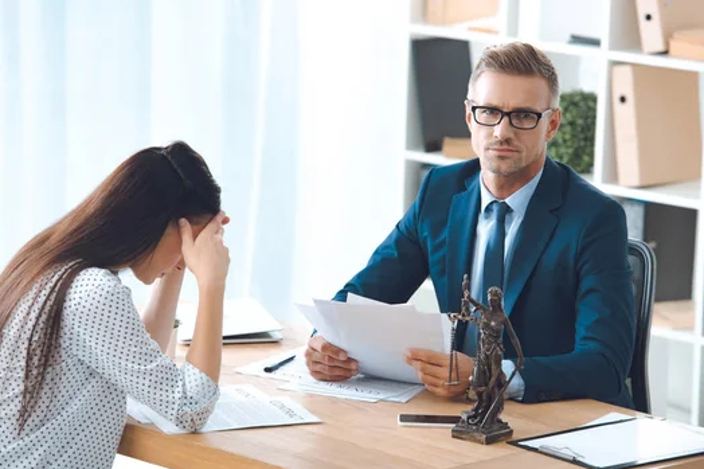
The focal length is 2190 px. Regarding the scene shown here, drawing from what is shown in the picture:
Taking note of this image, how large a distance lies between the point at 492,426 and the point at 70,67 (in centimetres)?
312

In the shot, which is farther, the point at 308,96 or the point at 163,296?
the point at 308,96

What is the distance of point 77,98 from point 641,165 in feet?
5.27

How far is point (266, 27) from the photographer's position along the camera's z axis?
714cm

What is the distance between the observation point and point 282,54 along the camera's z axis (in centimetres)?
723

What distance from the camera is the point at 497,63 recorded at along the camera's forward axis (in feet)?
13.2

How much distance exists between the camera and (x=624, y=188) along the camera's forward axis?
5.97 meters

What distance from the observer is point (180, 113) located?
6.75 meters

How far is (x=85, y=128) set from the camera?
6269mm

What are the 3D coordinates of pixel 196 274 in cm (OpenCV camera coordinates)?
(-25, 6, 352)

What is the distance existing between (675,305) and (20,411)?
3.18m

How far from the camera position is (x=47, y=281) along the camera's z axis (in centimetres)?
335

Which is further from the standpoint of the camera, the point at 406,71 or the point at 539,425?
the point at 406,71

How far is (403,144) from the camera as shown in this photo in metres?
6.63

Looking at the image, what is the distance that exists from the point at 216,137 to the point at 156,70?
1.42 ft

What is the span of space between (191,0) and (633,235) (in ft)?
5.24

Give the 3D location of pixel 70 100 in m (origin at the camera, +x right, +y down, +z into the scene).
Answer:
(-0.80, -0.38, 6.20)

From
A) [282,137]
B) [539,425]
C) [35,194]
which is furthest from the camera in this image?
[282,137]

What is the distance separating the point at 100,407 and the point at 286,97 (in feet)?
13.1

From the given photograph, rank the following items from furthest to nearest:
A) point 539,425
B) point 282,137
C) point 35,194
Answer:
point 282,137 > point 35,194 > point 539,425

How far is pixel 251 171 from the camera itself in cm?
721

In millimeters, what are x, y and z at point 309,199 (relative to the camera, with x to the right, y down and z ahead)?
(-146, -120, 7546)

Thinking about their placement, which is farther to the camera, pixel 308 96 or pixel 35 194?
pixel 308 96
